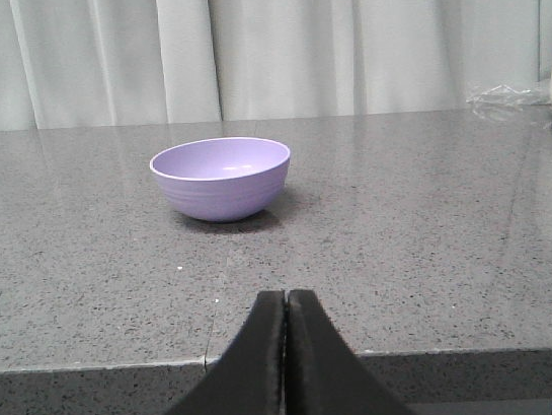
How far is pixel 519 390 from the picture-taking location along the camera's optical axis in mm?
305

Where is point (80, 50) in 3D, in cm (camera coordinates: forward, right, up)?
(87.0, -32.7, 26.4)

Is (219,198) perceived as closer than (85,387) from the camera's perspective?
No

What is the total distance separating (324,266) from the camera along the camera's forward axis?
39.4 cm

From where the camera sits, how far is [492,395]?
12.00 inches

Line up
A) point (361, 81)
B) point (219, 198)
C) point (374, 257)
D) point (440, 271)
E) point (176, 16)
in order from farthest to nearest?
point (361, 81), point (176, 16), point (219, 198), point (374, 257), point (440, 271)

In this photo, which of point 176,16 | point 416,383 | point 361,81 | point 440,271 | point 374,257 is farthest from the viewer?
point 361,81

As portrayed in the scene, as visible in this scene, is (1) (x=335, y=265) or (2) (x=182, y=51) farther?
(2) (x=182, y=51)

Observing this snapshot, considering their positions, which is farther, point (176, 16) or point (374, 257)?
point (176, 16)

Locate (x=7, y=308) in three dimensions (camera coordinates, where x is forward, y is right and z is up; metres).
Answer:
(0.367, -0.188, -0.071)

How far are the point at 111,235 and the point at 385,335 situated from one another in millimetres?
272

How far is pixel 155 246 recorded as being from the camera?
44.3 centimetres

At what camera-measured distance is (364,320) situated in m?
0.33

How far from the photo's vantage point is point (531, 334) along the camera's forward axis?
0.30 m

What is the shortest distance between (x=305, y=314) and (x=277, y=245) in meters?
0.33

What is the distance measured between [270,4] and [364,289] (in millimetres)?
620

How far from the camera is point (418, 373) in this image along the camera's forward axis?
0.979 ft

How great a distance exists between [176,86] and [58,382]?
0.65m

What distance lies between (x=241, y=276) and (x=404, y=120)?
0.54 m

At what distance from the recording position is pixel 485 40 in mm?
864

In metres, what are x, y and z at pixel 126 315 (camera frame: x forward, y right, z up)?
(0.349, -0.101, -0.072)

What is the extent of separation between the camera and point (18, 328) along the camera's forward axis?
34.3 cm

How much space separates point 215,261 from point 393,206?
191 mm
